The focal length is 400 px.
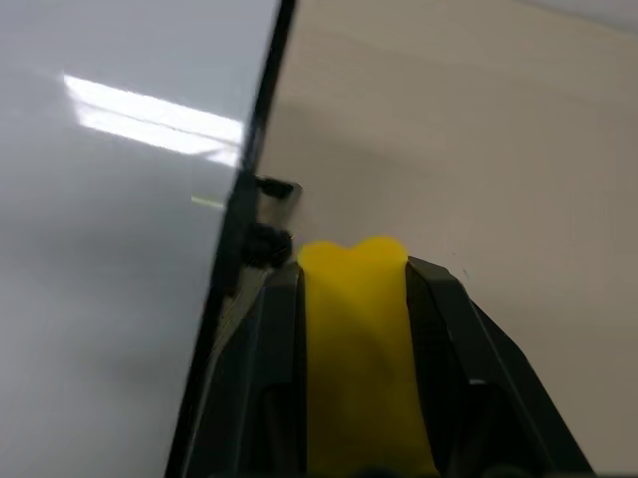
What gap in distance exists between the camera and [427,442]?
0.08 m

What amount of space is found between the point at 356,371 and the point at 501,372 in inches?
1.24

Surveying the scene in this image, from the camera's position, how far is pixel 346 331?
0.09m

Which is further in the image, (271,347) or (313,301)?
(313,301)

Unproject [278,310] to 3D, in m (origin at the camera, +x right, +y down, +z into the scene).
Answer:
(-0.006, 0.013, 0.073)

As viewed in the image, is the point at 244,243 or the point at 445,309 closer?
the point at 445,309

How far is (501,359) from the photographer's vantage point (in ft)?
0.21

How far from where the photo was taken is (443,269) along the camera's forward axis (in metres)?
0.09

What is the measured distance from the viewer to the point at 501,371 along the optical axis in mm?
63

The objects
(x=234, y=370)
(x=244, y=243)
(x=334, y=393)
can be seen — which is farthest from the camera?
(x=244, y=243)

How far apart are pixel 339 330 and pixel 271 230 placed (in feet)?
0.13

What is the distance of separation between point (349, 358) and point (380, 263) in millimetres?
24

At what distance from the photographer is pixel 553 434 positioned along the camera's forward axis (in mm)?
57

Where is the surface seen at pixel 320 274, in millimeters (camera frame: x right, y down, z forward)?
(2, 9, 95)

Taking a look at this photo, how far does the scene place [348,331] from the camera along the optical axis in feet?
0.29

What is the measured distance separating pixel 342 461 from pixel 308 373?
0.02 metres

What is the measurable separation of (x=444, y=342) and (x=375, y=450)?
1.14 inches

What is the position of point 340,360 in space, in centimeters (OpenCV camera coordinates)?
(0.6, 2.7, 8.6)

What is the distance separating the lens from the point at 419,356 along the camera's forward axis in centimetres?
8.1

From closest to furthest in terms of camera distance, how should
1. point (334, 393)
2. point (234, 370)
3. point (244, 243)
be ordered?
point (234, 370) < point (334, 393) < point (244, 243)

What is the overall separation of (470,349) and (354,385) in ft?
0.10

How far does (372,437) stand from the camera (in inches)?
3.16

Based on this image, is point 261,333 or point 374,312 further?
point 374,312
